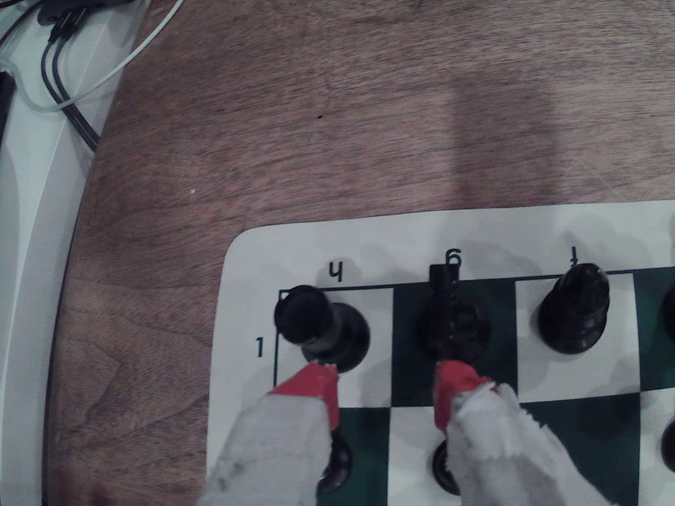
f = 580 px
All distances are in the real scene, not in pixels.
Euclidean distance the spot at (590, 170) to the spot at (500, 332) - 6.3 cm
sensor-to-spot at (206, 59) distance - 24.6 cm
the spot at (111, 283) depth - 21.8 cm
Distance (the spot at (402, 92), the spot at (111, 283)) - 13.7 cm
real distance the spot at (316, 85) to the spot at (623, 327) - 14.4 cm
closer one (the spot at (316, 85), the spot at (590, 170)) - The spot at (590, 170)
